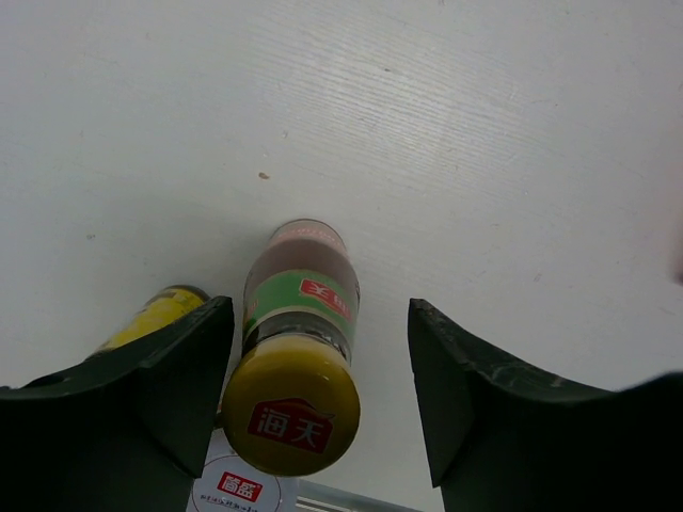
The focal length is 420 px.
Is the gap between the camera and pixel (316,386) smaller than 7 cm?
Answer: No
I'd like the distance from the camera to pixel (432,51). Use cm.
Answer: It's 25.5 cm away.
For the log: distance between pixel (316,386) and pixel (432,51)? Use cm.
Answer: That's roughly 23.4 cm.
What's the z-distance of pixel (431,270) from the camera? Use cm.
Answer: Pixel (431,270) sits about 28.4 cm away.
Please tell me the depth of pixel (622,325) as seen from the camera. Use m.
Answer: Maybe 0.299 m.
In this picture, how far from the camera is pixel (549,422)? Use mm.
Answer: That's 50 mm.
